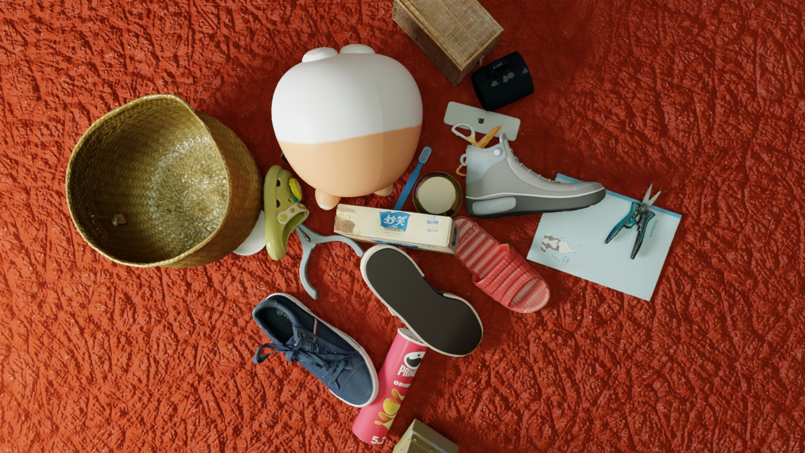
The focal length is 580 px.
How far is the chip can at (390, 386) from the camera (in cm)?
113.2
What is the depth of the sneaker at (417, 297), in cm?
112.1
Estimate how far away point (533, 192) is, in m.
1.038
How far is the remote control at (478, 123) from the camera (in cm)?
113.5
